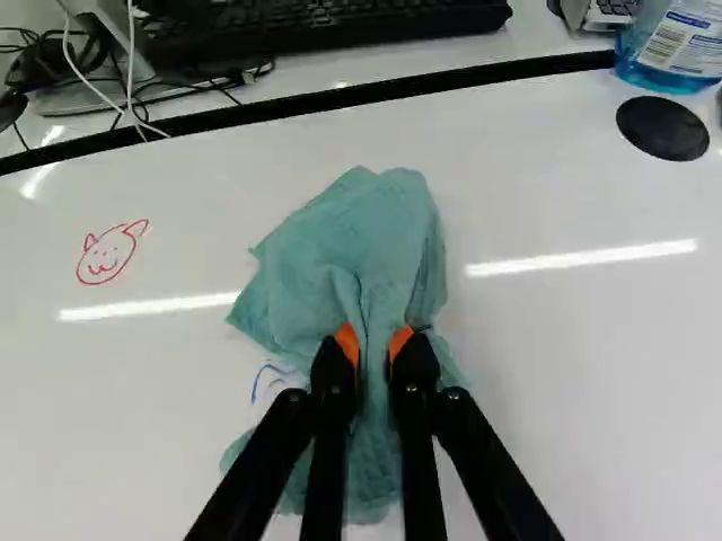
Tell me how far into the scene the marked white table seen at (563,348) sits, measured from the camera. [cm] roughly 19.7cm
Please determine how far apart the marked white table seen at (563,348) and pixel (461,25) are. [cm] roughly 37.9cm
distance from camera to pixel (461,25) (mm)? roughly 318mm
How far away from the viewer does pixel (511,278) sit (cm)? roughly 22.0cm
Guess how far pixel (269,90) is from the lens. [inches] roughly 12.7in
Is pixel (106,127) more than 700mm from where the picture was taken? no
